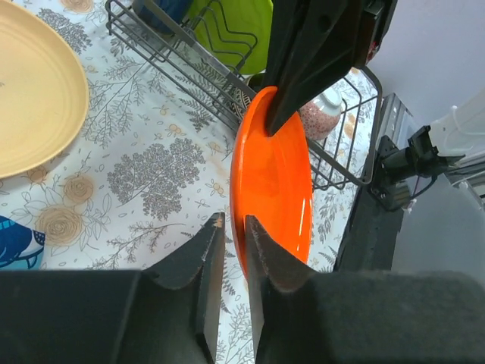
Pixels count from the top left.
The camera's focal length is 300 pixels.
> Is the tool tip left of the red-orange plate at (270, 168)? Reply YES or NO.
YES
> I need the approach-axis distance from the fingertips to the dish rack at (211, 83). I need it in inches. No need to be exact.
13 in
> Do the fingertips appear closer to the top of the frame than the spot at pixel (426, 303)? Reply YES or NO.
YES
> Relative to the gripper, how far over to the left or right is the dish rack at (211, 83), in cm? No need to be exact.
left: 4 cm
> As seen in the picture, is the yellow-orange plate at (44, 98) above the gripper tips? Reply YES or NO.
YES
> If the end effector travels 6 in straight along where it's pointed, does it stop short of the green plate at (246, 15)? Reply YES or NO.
YES
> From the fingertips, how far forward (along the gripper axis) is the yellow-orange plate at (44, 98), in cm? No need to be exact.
18 cm
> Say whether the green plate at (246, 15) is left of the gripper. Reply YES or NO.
NO
